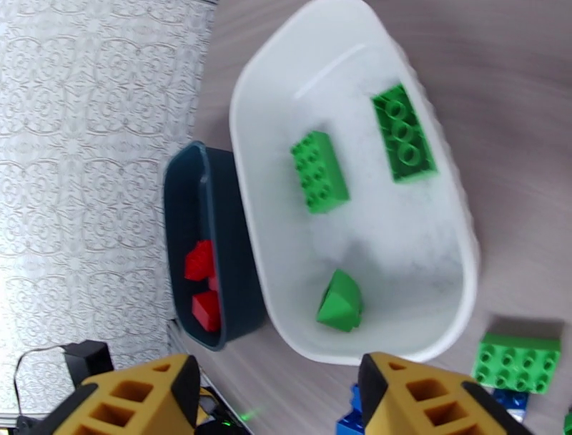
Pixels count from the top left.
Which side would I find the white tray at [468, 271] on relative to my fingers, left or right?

right

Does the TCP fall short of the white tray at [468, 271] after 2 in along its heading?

no

